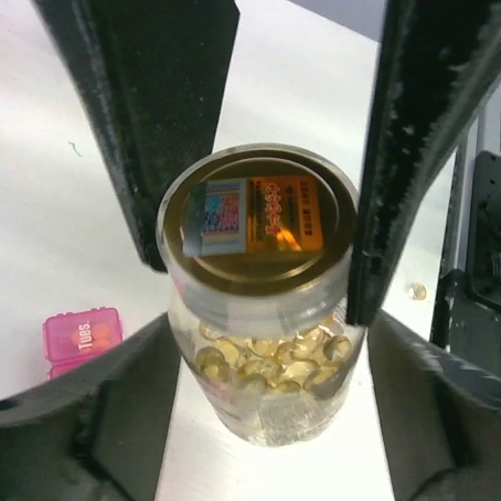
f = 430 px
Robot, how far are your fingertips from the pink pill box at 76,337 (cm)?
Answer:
Approximately 13.9 centimeters.
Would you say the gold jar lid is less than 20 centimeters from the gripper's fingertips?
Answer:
Yes.
